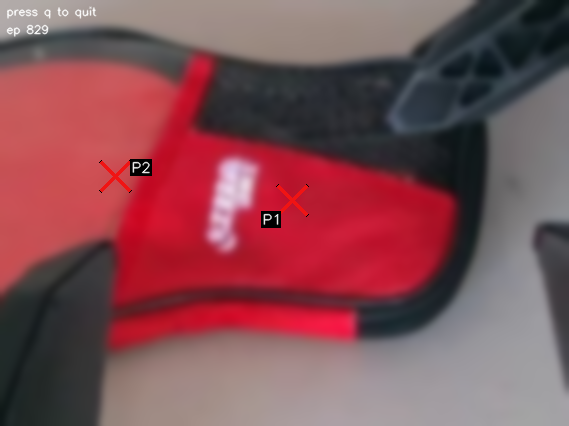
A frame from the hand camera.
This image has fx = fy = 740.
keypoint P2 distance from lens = 299 millimetres
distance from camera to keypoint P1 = 265 millimetres
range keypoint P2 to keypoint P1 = 80 millimetres
